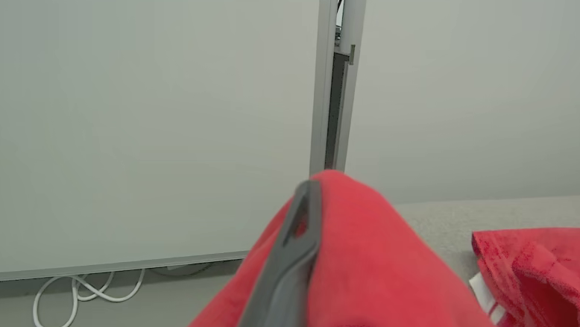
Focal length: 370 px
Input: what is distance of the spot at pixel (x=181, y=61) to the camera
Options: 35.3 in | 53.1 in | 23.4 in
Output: 23.4 in
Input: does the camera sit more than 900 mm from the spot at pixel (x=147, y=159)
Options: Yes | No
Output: No
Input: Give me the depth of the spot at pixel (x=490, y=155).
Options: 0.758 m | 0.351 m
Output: 0.758 m
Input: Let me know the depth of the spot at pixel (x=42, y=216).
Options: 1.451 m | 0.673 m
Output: 0.673 m
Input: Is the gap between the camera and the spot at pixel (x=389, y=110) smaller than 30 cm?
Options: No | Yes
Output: No
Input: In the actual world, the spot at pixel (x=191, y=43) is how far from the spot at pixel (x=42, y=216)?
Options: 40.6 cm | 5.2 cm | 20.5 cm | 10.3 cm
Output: 40.6 cm
